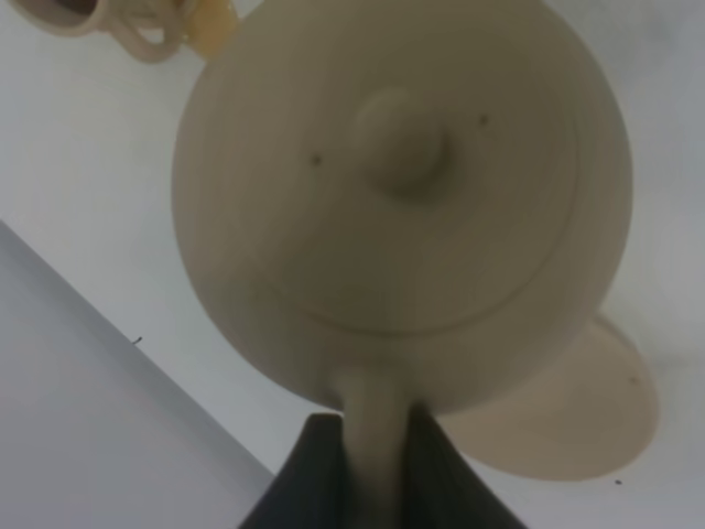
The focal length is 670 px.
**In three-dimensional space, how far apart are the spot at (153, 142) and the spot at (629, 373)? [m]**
The distance is about 0.213 meters.

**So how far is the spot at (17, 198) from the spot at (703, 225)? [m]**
They're about 0.307 meters apart.

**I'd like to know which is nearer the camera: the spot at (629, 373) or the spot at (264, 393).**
the spot at (629, 373)

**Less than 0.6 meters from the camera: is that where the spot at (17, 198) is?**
yes

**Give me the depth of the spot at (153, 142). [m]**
I'd estimate 0.288 meters.

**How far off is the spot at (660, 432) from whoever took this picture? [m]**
Estimated at 0.275 meters.

